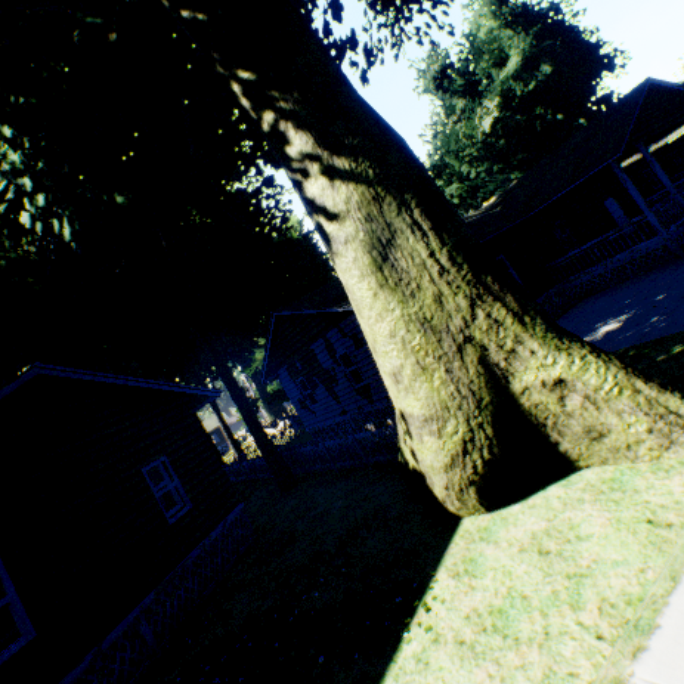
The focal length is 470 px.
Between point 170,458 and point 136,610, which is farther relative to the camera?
point 170,458

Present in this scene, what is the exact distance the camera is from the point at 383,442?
1371 cm

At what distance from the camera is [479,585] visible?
6315 millimetres

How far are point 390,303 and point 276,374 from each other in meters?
18.1

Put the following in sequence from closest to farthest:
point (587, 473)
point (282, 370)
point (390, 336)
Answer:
1. point (587, 473)
2. point (390, 336)
3. point (282, 370)

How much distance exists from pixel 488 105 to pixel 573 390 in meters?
46.1

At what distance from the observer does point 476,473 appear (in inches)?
307

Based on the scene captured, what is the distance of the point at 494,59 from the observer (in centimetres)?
4523

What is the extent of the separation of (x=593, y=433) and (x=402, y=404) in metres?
2.99

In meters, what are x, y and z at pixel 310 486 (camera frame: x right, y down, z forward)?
(-1.12, 5.08, 17.39)

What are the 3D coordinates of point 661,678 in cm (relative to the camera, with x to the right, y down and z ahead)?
(234, 245, 383)

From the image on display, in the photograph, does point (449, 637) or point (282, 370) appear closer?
point (449, 637)

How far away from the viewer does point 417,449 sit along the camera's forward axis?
8.84m

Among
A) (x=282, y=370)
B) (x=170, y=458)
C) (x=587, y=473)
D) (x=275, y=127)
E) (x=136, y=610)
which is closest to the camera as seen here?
(x=587, y=473)

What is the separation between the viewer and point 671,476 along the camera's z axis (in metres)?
6.15

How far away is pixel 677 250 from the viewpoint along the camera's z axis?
17.6 m

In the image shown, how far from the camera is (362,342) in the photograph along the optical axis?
1768 cm

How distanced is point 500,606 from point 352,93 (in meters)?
8.28

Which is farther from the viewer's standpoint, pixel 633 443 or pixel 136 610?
pixel 136 610

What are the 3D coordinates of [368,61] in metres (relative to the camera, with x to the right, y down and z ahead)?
(1.27, -13.23, 21.15)

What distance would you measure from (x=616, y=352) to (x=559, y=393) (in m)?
5.69

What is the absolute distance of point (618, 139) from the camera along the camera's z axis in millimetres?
17616

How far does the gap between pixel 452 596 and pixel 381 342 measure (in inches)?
156
